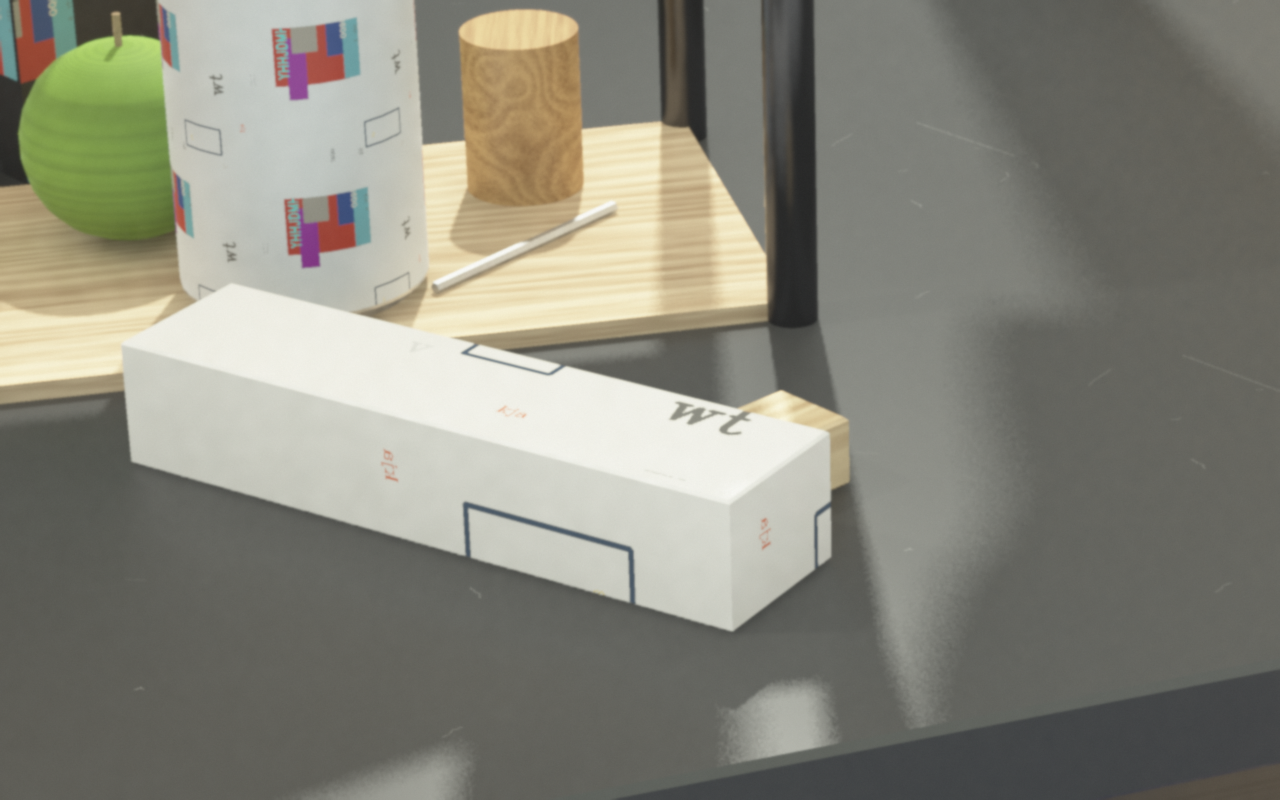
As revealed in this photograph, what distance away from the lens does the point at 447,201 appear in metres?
1.252

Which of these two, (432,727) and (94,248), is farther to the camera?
(94,248)

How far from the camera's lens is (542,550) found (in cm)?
102.3

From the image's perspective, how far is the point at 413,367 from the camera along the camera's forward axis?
1.061 metres

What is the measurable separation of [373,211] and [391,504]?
136mm

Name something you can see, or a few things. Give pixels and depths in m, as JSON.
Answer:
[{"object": "cylinder", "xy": [522, 107], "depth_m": 1.232}]

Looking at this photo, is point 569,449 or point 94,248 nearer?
point 569,449

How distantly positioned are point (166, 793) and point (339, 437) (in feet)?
0.476

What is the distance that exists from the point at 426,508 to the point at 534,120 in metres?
0.227

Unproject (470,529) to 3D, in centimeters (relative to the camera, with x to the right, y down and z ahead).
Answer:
(-4.4, 3.4, 103.5)

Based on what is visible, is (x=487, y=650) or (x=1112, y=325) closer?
(x=487, y=650)

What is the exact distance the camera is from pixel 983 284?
1.193m

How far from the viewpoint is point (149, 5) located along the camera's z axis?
1296mm

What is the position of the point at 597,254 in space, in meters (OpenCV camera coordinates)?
(-0.013, -0.044, 1.209)

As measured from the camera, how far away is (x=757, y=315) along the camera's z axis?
117.2cm

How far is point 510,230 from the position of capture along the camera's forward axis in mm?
1229

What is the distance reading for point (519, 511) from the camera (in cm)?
102.2

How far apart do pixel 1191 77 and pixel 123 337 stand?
15.55 inches
